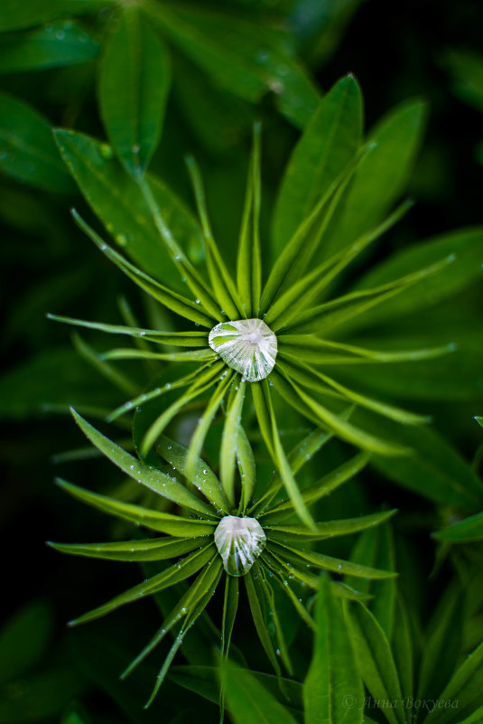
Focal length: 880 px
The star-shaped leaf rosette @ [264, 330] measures 0.052 m across.
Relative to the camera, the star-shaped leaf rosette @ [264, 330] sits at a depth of 0.123 m.
